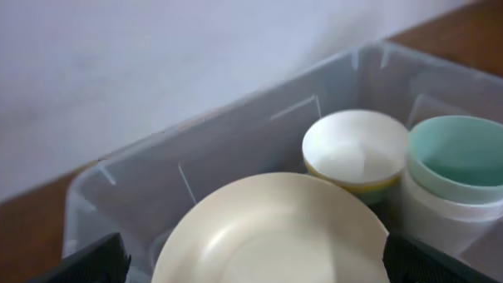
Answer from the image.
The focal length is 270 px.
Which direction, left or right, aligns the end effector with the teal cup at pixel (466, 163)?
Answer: Right.
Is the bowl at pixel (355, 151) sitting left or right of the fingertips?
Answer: Right.
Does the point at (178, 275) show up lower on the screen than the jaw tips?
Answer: Yes.
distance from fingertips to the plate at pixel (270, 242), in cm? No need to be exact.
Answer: 20cm.
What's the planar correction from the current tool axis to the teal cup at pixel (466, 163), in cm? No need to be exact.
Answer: Right: 18cm; down: 4cm.
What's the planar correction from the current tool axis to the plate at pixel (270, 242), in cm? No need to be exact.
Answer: Right: 1cm; down: 14cm.
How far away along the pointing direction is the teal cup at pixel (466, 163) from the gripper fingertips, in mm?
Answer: 131mm.
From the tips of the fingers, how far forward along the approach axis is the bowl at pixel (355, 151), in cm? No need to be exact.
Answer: 25cm.
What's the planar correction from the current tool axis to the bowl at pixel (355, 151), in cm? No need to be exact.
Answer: Right: 13cm; down: 9cm.
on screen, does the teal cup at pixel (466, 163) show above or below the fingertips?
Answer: Above.
